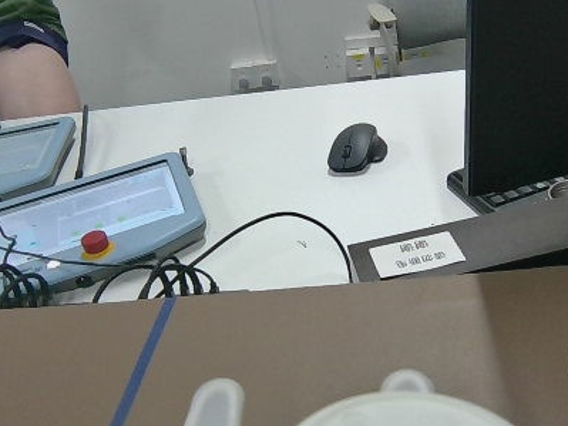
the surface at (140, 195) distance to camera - 0.875 metres
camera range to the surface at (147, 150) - 1.064 metres
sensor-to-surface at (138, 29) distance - 2.427 metres
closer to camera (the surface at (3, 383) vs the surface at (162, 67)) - The surface at (3, 383)
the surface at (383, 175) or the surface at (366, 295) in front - The surface at (366, 295)
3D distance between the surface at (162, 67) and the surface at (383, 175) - 1.802 metres
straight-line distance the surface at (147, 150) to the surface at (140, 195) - 0.206 metres
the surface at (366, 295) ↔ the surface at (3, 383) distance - 0.277 metres
